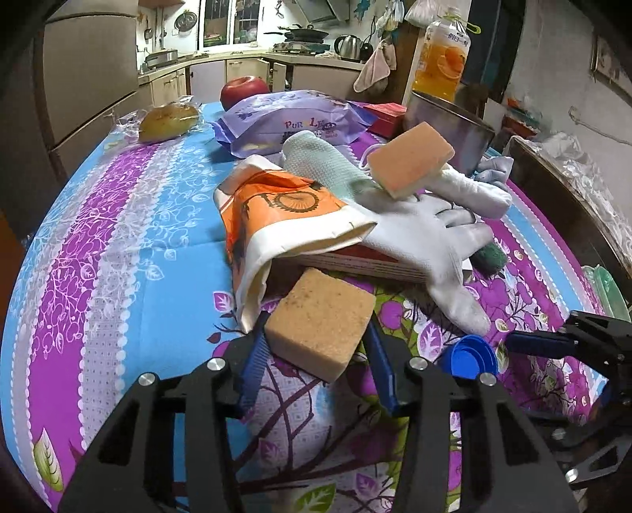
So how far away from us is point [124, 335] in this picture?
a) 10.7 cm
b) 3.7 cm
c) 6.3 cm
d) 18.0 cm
a) 10.7 cm
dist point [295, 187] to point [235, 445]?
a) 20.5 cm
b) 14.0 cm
b) 14.0 cm
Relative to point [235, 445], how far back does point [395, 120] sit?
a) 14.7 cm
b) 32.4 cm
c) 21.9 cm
c) 21.9 cm
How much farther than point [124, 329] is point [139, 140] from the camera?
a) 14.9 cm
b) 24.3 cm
a) 14.9 cm
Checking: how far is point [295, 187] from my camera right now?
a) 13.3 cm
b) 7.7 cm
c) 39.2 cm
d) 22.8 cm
a) 13.3 cm
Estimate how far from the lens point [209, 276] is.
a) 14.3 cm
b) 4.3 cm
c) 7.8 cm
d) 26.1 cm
a) 14.3 cm
